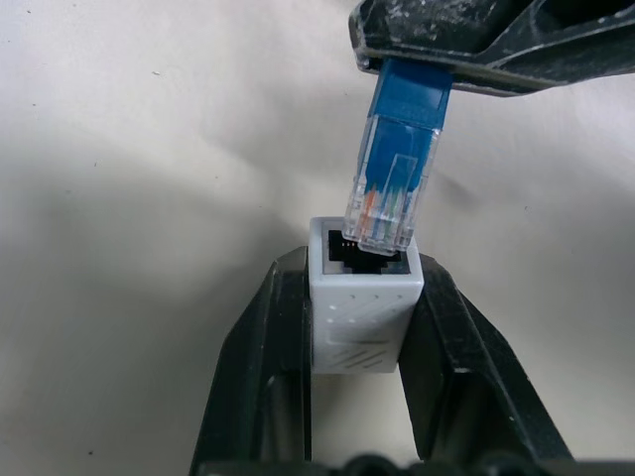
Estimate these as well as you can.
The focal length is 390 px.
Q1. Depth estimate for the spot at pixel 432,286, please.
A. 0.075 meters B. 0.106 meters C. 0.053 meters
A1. A

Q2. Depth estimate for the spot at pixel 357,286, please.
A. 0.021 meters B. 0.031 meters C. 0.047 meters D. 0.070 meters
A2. D

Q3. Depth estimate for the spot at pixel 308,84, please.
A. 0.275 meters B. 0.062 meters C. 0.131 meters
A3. C

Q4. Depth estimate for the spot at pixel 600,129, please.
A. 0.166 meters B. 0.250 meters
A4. A

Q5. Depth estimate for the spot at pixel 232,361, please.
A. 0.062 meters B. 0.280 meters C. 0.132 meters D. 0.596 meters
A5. A

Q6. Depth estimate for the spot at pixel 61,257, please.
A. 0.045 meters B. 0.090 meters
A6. B

